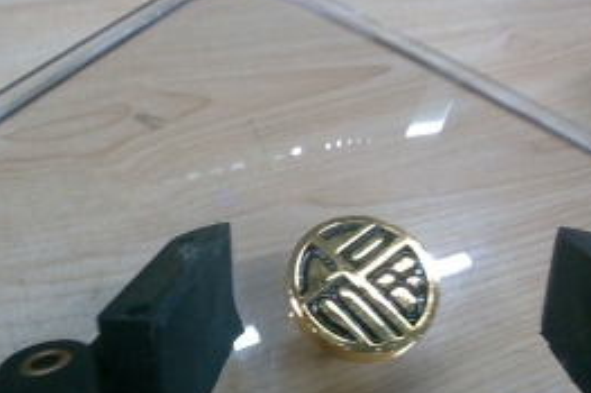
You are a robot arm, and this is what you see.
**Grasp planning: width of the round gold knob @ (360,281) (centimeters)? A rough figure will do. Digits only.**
3

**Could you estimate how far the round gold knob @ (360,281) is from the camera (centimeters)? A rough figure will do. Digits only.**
10

